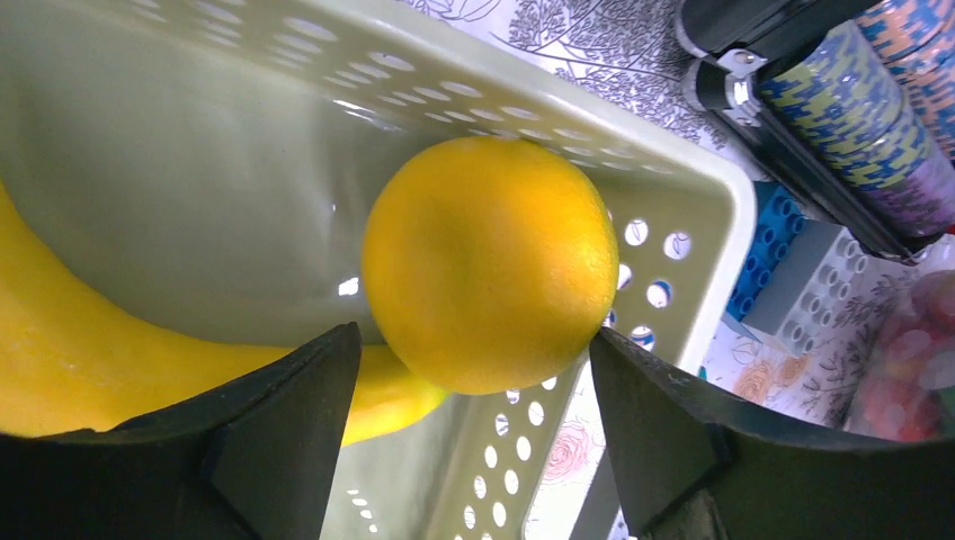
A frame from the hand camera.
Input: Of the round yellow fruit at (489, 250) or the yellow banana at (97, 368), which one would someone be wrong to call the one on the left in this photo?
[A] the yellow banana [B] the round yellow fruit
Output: B
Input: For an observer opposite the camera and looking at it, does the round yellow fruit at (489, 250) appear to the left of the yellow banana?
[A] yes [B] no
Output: A
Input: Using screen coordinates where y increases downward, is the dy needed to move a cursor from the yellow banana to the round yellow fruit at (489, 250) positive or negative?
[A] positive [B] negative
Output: B
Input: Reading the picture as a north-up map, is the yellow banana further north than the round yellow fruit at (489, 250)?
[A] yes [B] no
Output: B
